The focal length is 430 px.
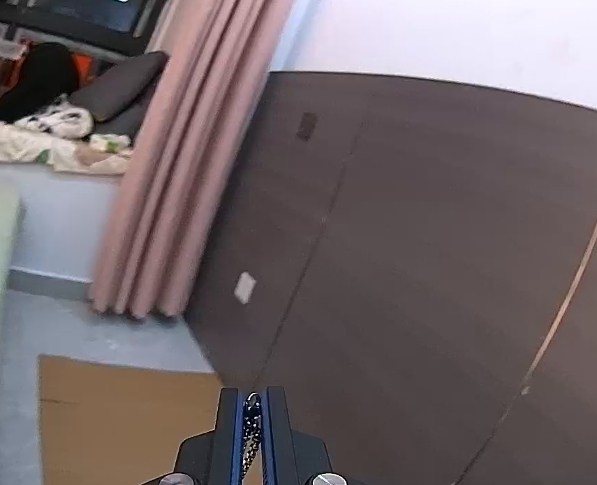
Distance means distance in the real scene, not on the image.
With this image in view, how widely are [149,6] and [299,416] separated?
2432mm

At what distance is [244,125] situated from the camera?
1687 millimetres

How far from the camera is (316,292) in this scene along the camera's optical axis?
4.045 ft

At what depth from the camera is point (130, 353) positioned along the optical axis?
4.824 feet

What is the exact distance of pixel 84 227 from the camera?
1.59 m

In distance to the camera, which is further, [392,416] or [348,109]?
[348,109]

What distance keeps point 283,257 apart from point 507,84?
0.86m

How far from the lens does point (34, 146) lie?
1.37m

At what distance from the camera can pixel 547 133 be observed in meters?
0.77

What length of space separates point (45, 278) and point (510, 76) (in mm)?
1766

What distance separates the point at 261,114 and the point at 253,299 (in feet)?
2.55

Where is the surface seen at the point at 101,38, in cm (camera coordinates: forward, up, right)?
(213.4, 123.2, -110.4)

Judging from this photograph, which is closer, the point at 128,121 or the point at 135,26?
the point at 128,121

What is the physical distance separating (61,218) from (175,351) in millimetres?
714

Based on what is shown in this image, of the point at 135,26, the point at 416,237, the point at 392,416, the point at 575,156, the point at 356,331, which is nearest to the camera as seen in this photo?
the point at 575,156

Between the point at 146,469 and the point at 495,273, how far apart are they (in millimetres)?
969

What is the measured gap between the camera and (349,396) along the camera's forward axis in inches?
40.68

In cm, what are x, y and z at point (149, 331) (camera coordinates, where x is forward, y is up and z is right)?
(168.7, -36.5, -61.6)

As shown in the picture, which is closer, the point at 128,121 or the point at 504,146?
the point at 504,146

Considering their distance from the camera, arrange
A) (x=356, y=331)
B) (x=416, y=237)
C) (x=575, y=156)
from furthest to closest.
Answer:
(x=356, y=331), (x=416, y=237), (x=575, y=156)

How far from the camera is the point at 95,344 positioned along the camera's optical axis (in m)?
1.43

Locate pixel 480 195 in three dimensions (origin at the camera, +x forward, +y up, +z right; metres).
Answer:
(0.881, 0.108, 0.399)

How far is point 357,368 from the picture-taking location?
1.04 meters
